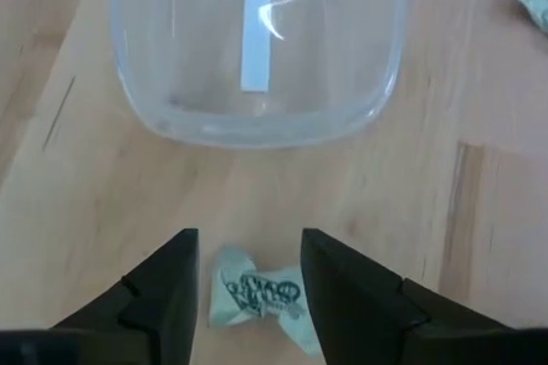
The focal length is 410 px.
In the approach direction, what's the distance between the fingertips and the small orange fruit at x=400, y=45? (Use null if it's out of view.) null
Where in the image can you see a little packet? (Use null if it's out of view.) x=257, y=298
